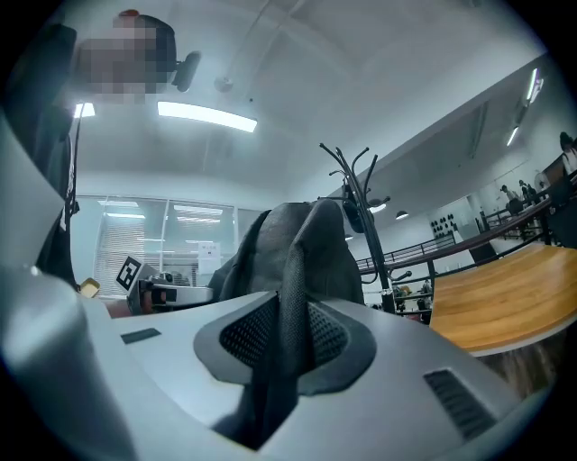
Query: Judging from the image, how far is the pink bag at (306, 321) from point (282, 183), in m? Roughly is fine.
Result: I don't see any pink bag in this image.
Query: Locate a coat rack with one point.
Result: (353, 181)
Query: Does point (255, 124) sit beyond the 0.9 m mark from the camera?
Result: Yes
